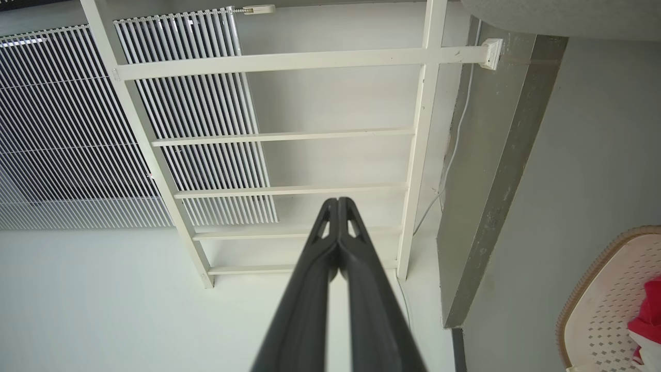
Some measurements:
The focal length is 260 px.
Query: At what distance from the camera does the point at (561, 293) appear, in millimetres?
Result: 541
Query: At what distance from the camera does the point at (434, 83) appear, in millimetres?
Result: 667
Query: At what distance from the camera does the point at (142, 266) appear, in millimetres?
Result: 1139
